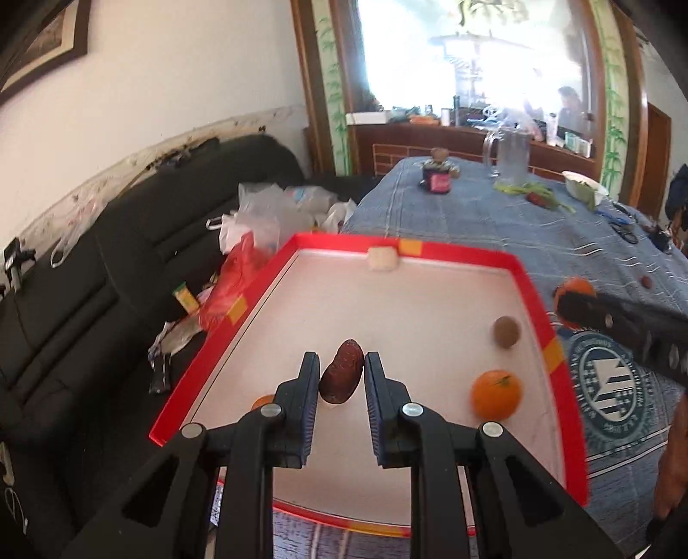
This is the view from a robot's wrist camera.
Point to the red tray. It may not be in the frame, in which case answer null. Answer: column 533, row 301
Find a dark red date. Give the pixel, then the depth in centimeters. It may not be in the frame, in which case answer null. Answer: column 341, row 379, 11.1 cm
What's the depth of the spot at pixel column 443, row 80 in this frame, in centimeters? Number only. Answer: 91.5
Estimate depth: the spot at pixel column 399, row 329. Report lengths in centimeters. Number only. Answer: 20.9
